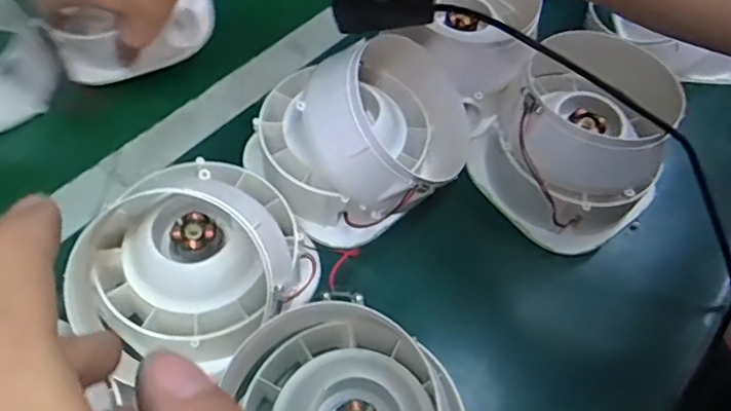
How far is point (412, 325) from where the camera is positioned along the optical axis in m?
0.431

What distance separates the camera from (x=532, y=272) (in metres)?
0.464

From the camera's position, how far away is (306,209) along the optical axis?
1.458 ft

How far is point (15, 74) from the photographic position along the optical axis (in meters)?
0.461

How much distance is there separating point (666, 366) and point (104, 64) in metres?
0.514

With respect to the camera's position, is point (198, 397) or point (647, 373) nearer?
point (198, 397)

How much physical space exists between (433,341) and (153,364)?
0.329 m

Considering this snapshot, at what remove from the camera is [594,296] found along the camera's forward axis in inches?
17.83

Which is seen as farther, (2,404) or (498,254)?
(498,254)

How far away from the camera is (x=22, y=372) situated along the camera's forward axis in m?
0.086

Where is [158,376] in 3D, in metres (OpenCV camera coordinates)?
(-0.041, 0.034, 0.116)

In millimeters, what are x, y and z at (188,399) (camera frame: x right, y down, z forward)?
(-35, 38, 114)

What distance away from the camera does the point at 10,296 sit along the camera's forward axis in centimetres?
9.5

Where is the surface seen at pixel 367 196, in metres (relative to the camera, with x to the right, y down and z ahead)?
(0.001, -0.006, 0.403)

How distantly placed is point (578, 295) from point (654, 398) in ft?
0.287

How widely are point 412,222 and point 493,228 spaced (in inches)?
2.67

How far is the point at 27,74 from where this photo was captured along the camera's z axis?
0.469 meters

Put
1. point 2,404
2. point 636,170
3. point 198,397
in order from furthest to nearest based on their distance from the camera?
point 636,170
point 198,397
point 2,404

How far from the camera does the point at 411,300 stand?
0.444 m

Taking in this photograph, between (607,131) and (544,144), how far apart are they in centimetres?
6.9

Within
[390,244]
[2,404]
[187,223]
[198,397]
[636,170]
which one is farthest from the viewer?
[390,244]

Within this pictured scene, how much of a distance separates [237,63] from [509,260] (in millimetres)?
316

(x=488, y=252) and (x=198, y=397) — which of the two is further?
(x=488, y=252)
